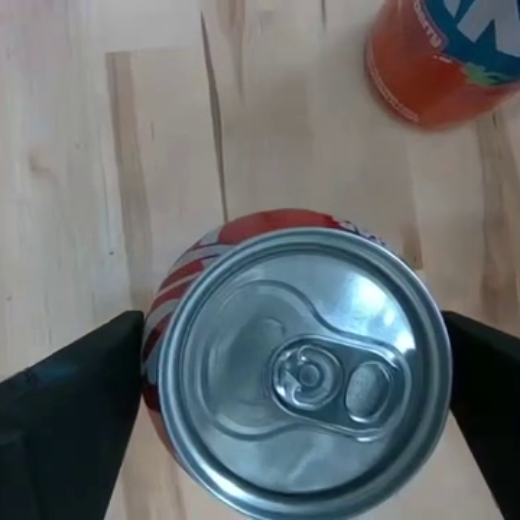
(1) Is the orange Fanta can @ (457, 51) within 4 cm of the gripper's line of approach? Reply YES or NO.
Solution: NO
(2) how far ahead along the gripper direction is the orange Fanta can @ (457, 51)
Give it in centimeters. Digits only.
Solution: 6.8
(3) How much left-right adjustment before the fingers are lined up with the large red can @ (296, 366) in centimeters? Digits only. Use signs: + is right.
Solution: -0.3
